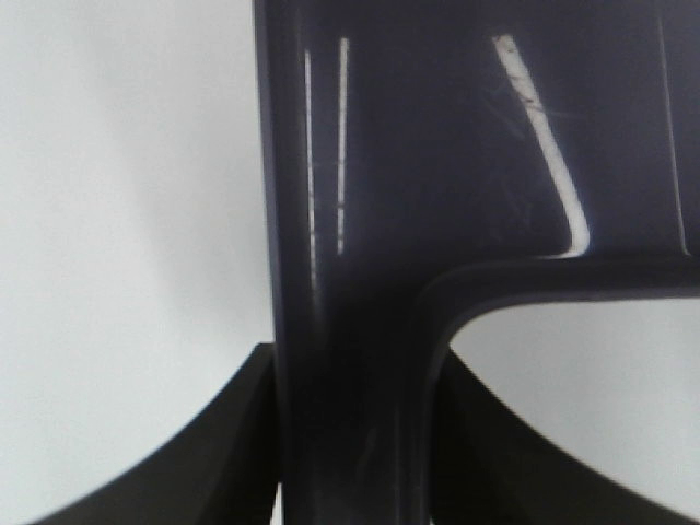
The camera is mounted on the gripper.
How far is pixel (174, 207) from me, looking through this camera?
Approximately 7.4in
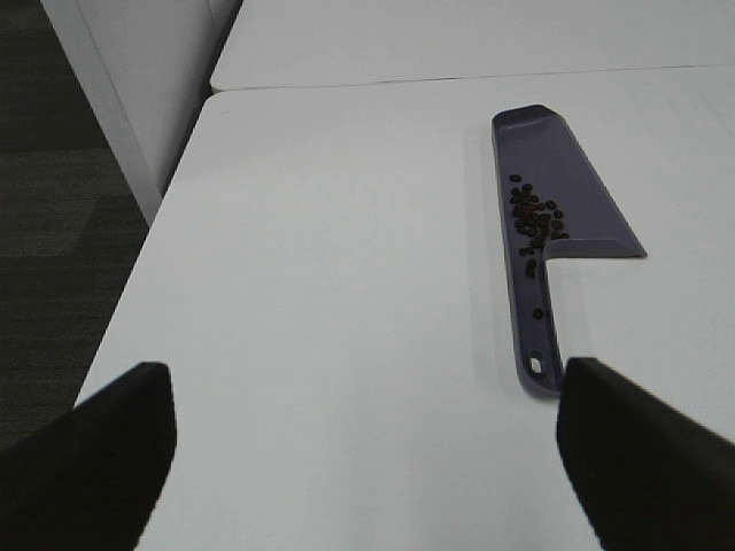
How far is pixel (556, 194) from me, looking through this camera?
Approximately 21.9in
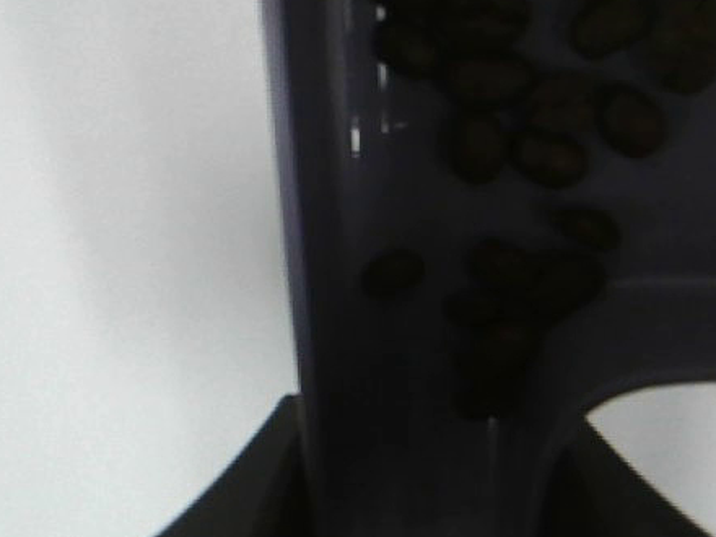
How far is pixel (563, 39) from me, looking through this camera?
Approximately 4.4in
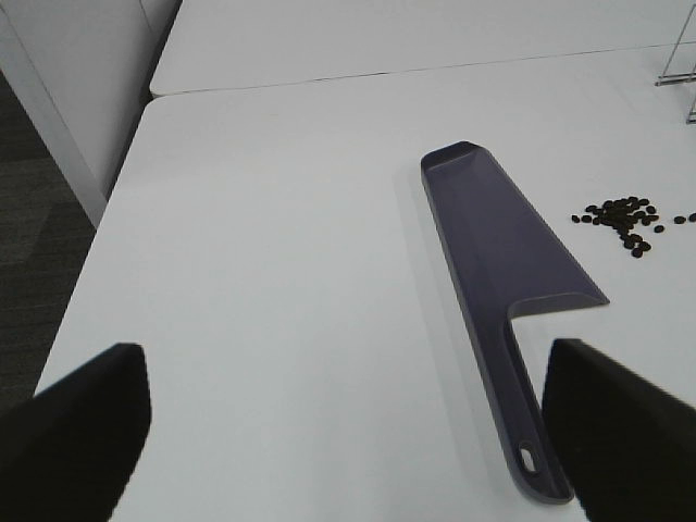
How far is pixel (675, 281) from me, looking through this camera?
Approximately 17.7in
